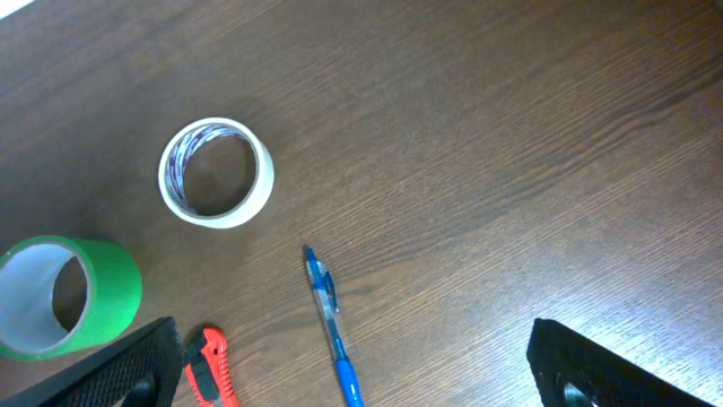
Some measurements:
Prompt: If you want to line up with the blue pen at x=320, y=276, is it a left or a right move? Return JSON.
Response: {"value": "left"}

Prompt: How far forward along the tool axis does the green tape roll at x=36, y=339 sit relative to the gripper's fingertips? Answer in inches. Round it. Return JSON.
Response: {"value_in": 5}

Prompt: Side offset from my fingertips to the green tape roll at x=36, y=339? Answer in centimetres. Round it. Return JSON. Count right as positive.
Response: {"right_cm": -25}

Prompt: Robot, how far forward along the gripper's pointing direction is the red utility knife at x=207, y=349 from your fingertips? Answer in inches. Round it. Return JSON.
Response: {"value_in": 5}

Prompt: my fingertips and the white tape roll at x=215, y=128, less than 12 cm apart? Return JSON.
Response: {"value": false}

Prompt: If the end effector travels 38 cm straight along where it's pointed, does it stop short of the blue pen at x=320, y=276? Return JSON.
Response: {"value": false}

